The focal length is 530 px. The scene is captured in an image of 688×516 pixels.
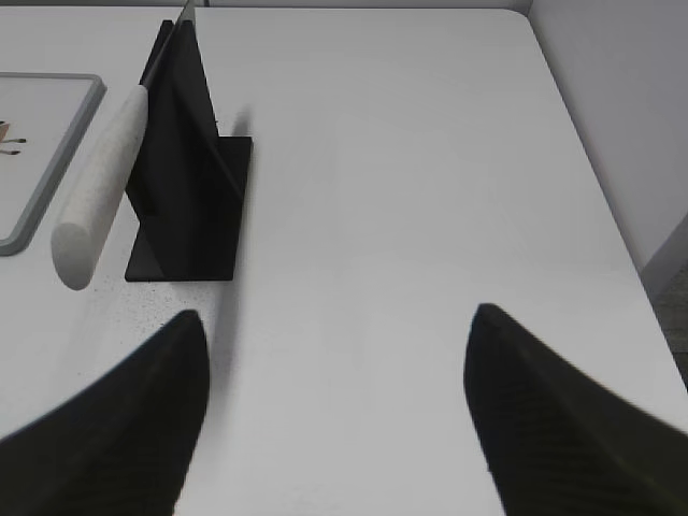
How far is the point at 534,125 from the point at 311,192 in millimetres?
229

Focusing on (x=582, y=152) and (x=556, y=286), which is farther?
(x=582, y=152)

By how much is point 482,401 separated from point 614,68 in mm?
445

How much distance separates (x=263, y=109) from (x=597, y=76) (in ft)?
1.031

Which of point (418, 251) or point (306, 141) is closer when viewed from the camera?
point (418, 251)

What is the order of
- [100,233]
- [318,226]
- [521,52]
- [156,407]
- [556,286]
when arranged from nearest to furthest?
[156,407], [100,233], [556,286], [318,226], [521,52]

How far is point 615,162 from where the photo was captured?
45.4 centimetres

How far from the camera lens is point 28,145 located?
474mm

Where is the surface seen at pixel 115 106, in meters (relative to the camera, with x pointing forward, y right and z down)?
(0.522, -0.226, -0.129)

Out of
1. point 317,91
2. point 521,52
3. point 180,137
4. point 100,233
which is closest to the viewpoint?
point 100,233

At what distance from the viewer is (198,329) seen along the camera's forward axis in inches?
4.45

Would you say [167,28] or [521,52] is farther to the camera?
[521,52]

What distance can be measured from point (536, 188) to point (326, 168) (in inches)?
7.22

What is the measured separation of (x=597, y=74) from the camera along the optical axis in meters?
0.490

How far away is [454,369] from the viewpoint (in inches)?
13.86

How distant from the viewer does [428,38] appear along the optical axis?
60.2 cm

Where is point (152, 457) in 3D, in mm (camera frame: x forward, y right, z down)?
(87, -32, 36)

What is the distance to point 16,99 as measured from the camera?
51.5cm

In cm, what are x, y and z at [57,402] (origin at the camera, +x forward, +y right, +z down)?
(33.6, -18.2, 10.4)

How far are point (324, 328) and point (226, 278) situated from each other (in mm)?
84

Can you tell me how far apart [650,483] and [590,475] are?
0.034ft

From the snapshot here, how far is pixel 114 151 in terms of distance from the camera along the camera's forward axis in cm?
27.2

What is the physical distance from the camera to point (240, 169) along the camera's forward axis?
460 mm
